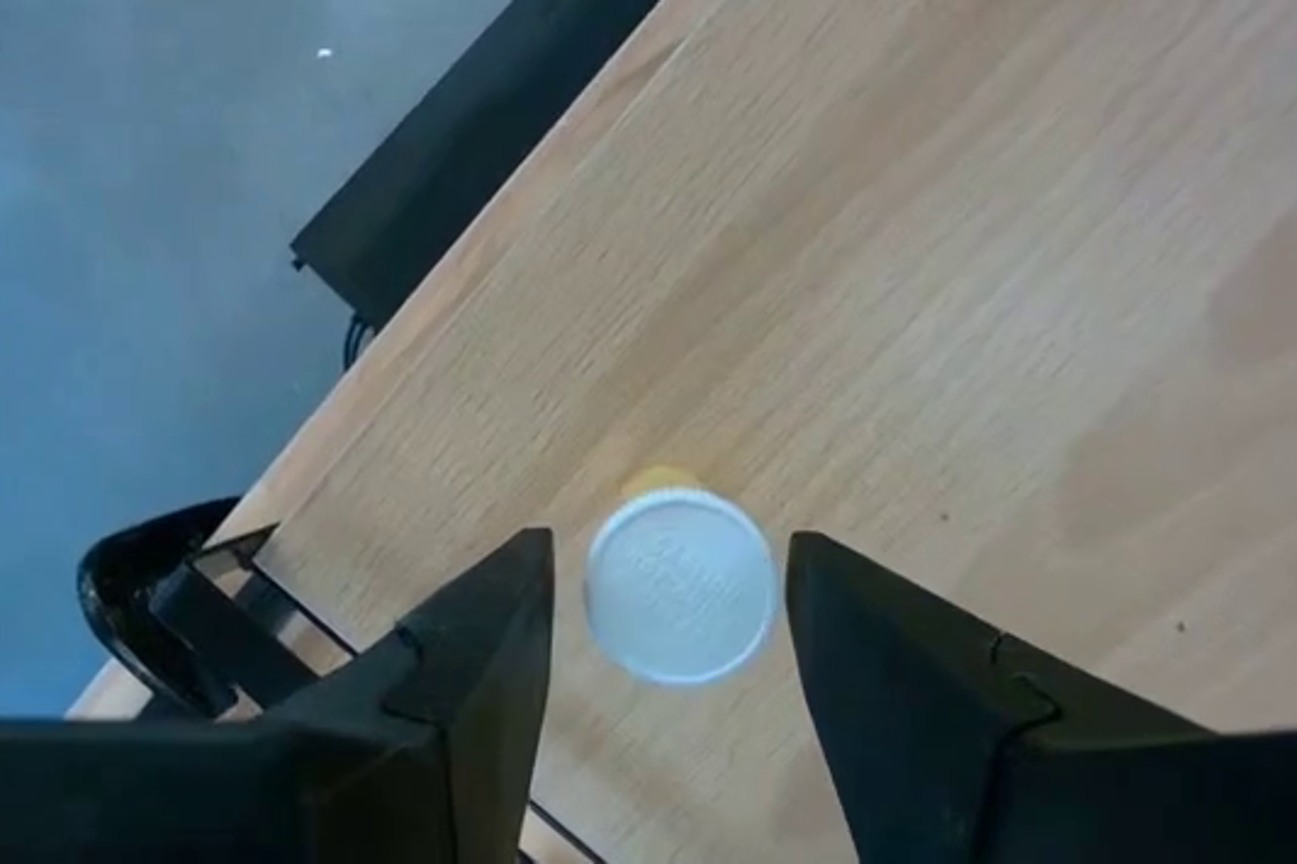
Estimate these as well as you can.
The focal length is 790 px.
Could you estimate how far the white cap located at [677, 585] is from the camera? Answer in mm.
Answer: 105 millimetres, roughly.
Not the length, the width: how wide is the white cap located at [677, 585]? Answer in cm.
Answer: Maybe 2.7 centimetres.
